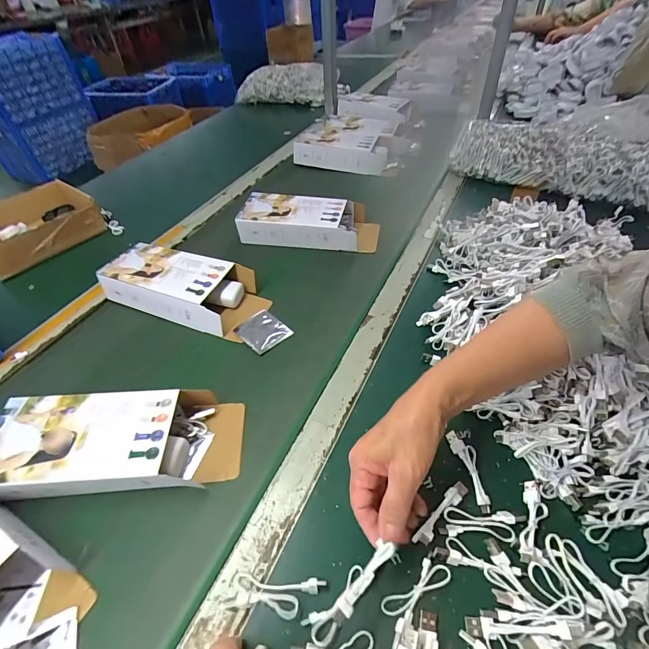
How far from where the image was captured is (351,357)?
1.589 feet

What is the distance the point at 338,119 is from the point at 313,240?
1.587ft

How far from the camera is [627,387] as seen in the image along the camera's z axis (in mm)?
408

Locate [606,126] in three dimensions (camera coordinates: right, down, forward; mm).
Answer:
(585, -411, 758)

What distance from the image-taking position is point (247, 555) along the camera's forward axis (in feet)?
1.120

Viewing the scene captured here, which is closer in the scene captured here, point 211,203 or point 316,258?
point 316,258

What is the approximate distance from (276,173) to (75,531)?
2.585ft

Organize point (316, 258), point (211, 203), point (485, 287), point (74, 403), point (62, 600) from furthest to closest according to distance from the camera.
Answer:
point (211, 203) > point (316, 258) > point (485, 287) > point (74, 403) > point (62, 600)

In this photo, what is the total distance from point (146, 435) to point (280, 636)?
0.720 ft

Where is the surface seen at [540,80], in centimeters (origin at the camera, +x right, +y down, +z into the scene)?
(63.2, -71.5, 106.9)

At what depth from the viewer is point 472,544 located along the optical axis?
0.331m

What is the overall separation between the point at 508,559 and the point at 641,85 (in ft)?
4.019

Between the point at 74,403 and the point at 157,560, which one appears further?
the point at 74,403

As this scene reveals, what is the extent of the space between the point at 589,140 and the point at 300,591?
0.872m

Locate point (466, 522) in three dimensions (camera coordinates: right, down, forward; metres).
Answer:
(0.133, 0.185, 0.342)

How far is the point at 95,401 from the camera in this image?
407 mm

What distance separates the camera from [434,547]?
1.080 ft

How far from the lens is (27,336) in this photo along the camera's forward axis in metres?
0.540

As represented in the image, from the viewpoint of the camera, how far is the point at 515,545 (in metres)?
0.329

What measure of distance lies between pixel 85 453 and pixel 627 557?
1.697 feet

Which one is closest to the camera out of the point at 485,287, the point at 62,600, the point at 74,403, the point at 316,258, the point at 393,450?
the point at 393,450

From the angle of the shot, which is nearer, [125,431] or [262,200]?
[125,431]

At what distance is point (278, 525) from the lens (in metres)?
0.357
